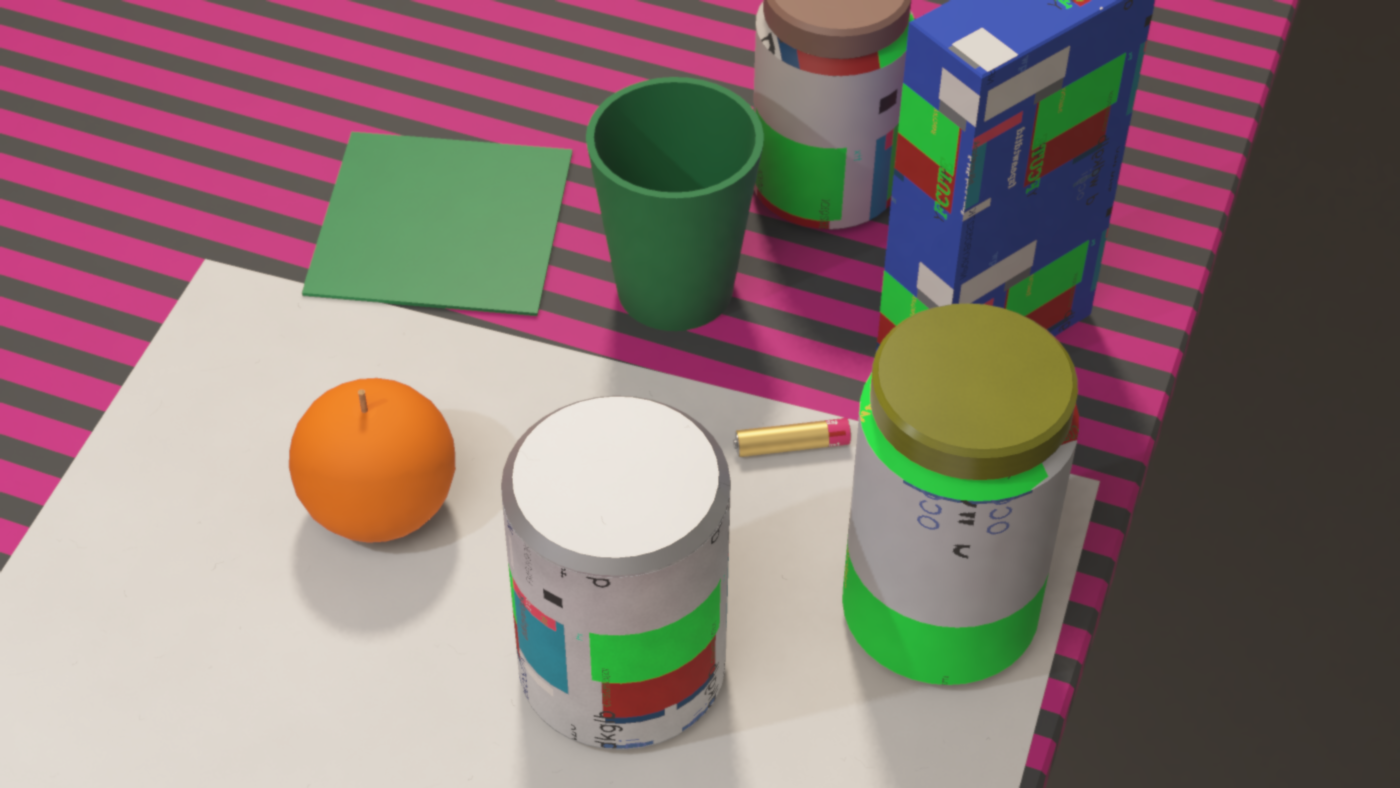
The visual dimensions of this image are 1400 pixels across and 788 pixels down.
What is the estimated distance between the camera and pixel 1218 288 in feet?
7.28

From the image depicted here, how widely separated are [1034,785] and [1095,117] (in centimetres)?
24.2

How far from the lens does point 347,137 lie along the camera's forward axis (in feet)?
3.21

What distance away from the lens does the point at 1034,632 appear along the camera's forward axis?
0.80 meters

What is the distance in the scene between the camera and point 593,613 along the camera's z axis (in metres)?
0.71

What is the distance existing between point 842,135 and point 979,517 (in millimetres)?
234

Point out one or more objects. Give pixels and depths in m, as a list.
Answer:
- tile [440,224]: 0.942 m
- cup [669,231]: 0.852 m

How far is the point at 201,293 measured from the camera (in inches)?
36.13

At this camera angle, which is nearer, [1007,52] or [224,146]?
[1007,52]

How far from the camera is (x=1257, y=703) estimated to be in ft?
6.24

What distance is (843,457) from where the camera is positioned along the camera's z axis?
2.833 feet

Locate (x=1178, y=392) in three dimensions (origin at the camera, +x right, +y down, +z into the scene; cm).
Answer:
(45.6, -0.1, 213.0)

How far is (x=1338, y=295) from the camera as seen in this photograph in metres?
2.21

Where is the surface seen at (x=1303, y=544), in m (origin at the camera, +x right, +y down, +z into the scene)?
(0.544, 0.136, 2.013)

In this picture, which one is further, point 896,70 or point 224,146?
point 224,146

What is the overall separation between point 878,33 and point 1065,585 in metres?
0.22

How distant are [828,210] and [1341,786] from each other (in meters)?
1.11

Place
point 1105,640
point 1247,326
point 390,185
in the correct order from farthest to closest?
point 1247,326
point 1105,640
point 390,185
